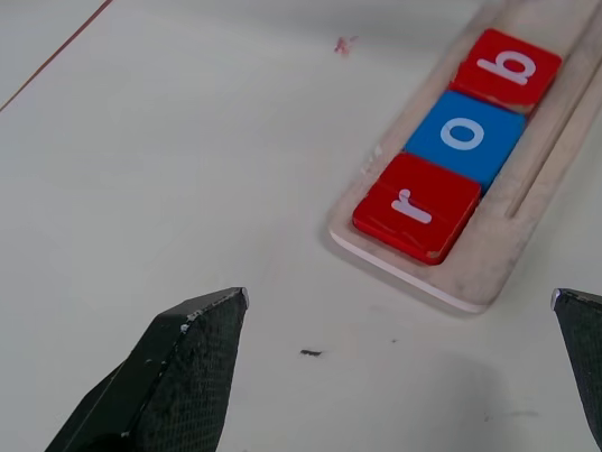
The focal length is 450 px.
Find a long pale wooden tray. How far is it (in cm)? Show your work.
Location: (594, 34)
Edge pixels: (425, 82), (570, 162)
Span in the image = √((570 − 425)² + (162 − 82)²) = 166 px
Real span ≈ 6.0 cm
Distance from the camera = focal length × real span ÷ span in the image = 450 × 6.0 ÷ 166 = 16.3 cm
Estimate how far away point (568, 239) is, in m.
0.136
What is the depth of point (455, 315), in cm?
12.9
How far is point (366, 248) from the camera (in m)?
0.134
